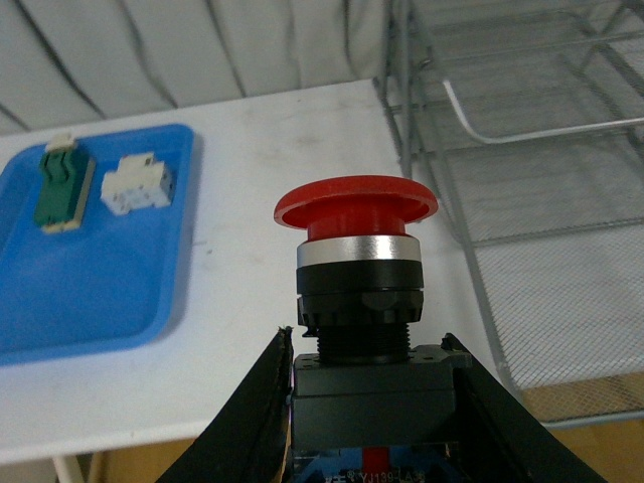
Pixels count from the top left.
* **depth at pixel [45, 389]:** 389 millimeters
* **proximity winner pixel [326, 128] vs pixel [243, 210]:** pixel [243, 210]
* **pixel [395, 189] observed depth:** 79 millimeters
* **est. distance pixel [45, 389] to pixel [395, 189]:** 447 millimeters
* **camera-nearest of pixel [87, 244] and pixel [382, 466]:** pixel [382, 466]
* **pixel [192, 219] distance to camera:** 496 millimeters
